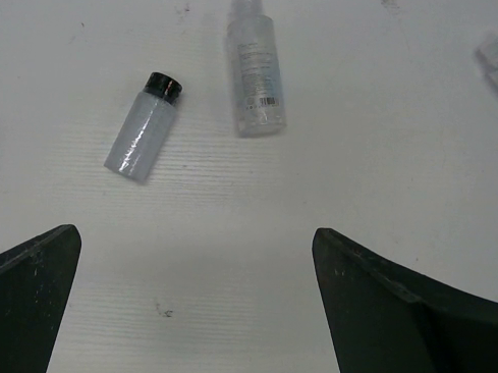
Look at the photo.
Does the small vial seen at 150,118 span less than 0.02 m in width? (Y/N)
=> N
Where the small vial seen at 150,118 currently is, that's where the black cap seen at 161,86 should go; what's the move in the camera's left/right, up/down and forward/back directions? Measure in metres.
=> Left 0.009 m; down 0.027 m; back 0.002 m
